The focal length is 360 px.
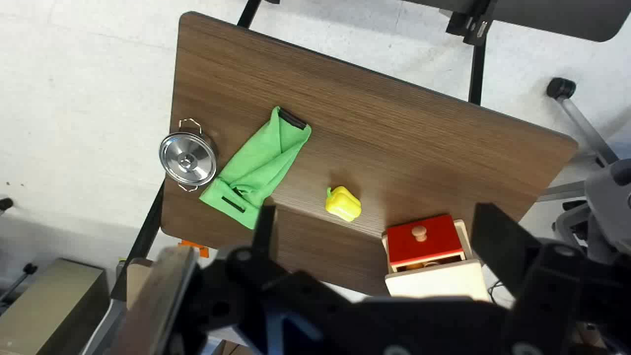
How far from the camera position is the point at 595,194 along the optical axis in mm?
894

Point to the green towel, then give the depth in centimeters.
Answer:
(256, 162), 62.5 centimeters

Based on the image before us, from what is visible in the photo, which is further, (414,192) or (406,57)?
(406,57)

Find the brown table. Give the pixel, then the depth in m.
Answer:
[374, 118], 0.566 m

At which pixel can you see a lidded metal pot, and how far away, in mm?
[188,160], 607 mm

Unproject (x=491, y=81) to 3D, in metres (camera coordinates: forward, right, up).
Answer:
(1.216, 0.590, 0.329)

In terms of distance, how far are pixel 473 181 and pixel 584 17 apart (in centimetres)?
26.5

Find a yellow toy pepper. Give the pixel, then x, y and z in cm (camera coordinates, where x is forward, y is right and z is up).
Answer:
(343,204), at (62.4, 4.7, -4.5)

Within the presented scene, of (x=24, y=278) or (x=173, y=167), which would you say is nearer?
(x=173, y=167)

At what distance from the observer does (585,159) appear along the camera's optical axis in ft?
4.187

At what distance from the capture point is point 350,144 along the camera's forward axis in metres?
0.595

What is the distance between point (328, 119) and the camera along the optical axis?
0.577 m

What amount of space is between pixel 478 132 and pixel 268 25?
89.8 centimetres

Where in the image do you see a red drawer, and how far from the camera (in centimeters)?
[424,238], 62.1 centimeters

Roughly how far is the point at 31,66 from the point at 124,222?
2.630 ft

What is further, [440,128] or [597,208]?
[597,208]

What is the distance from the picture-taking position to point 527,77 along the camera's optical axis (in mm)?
1193

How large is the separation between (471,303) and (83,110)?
178.8 centimetres

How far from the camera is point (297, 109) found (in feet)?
1.884

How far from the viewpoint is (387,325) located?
0.076 metres

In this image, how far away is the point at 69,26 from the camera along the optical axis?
134.0 centimetres

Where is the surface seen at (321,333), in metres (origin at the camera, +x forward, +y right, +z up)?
(0.078, 0.001, -0.033)
